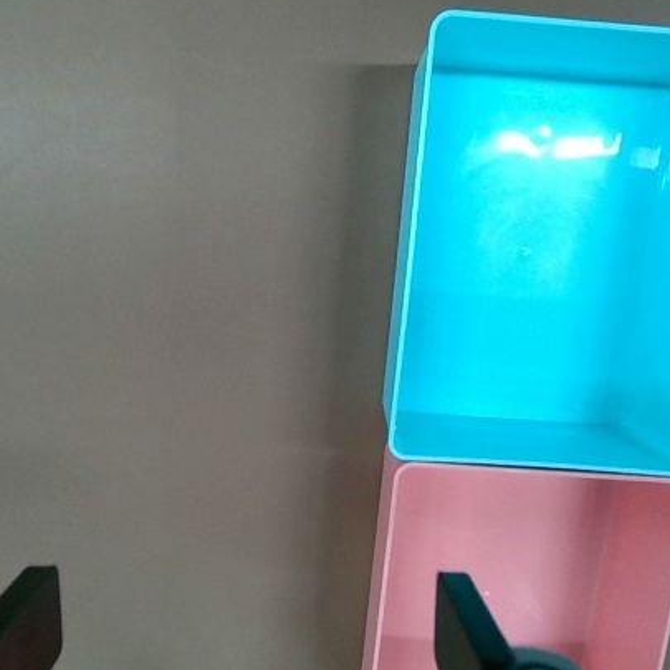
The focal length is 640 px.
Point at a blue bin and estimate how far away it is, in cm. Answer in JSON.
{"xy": [583, 151], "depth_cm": 54.4}
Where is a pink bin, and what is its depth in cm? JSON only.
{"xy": [573, 556], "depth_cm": 61.0}
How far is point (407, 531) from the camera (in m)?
0.60
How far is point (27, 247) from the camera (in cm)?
55.3
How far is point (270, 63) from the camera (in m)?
0.53
